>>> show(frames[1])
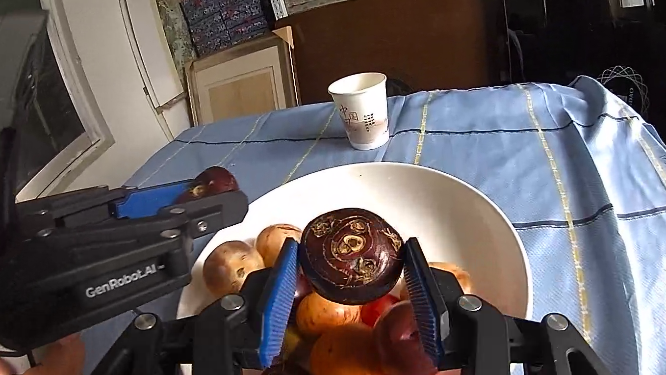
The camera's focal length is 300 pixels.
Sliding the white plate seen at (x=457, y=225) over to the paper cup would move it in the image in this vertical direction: up.
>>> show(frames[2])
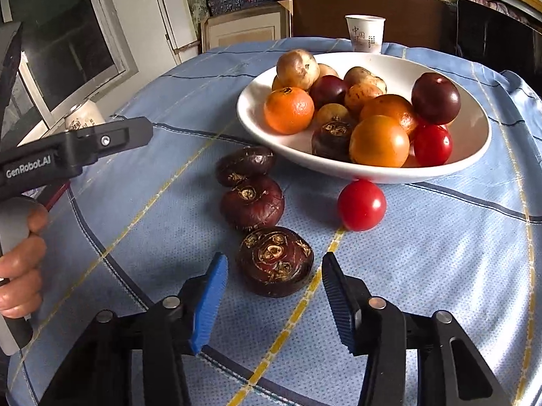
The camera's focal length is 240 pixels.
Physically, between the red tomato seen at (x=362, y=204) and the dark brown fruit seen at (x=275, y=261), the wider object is the dark brown fruit.
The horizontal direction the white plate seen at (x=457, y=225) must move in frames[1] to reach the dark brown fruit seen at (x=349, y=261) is left.
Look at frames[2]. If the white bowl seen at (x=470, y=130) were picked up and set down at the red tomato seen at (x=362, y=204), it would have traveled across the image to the left.
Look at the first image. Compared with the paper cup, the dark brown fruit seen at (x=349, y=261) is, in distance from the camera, closer.
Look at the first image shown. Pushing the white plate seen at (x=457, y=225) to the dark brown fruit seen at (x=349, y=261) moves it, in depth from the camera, closer
